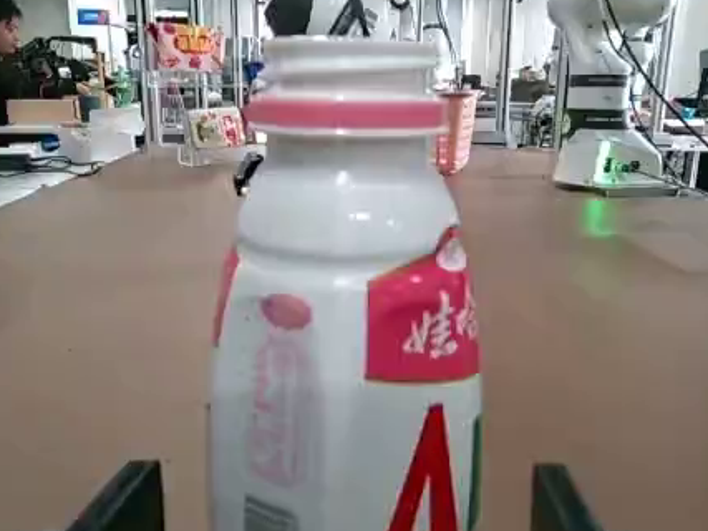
Input: Estimate how far from the lens the spot at pixel column 697, row 515 is. In meters, please. Digits only.
Output: 0.288
Input: Tell me which of the spot at pixel column 629, row 63 and the spot at pixel column 330, row 267 is more distant from the lens.
Output: spot at pixel column 629, row 63
Input: Quick one: depth of the spot at pixel column 670, row 405? In meters, please. Digits only.
Output: 0.388
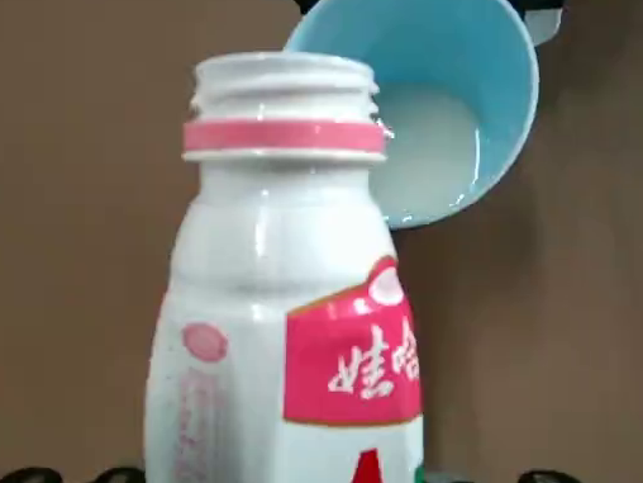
Input: Estimate how far from the lens the spot at pixel column 386, row 372 is. In meters, please. Digits only.
Output: 0.087
Input: Tell me which of the spot at pixel column 563, row 94 and the spot at pixel column 346, row 19 is more distant from the lens.
Output: spot at pixel column 563, row 94
Input: Quick one: depth of the spot at pixel column 132, row 114? In meters, please. Digits only.
Output: 0.258
